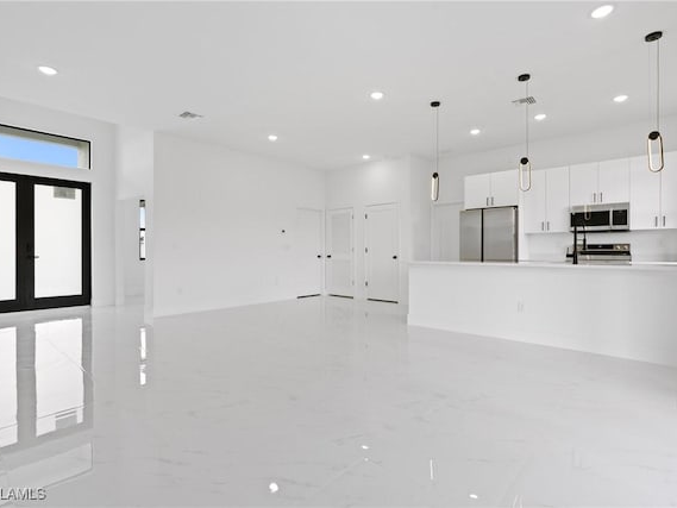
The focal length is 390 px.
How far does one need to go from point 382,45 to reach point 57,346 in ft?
14.9

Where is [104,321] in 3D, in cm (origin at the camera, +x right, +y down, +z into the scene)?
(-344, 100, 574)

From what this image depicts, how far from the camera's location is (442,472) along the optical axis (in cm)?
182

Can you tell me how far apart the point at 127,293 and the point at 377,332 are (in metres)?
6.30

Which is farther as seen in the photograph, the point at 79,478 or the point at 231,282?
the point at 231,282

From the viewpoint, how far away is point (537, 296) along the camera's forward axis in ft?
14.3

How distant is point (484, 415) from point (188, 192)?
5.77m

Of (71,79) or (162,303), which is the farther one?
(162,303)

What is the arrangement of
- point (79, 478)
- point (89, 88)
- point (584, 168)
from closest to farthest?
point (79, 478), point (89, 88), point (584, 168)

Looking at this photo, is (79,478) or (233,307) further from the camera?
(233,307)

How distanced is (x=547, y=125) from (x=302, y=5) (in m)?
4.35

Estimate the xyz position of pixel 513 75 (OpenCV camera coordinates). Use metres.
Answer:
(1.84, -1.88, 4.06)

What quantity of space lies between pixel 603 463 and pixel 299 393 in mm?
1851

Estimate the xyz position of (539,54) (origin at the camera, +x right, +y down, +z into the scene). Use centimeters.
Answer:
(188, -187, 360)

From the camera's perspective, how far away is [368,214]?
8.26m

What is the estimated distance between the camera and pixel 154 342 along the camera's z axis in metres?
4.49

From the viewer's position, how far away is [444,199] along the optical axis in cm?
776

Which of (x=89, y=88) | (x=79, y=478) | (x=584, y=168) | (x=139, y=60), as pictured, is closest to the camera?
(x=79, y=478)

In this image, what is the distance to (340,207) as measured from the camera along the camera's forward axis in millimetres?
8750

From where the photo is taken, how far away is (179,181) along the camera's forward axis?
255 inches

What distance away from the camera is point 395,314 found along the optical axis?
6.42m

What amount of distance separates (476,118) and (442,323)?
9.50ft

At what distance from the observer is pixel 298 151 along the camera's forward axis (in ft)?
24.2
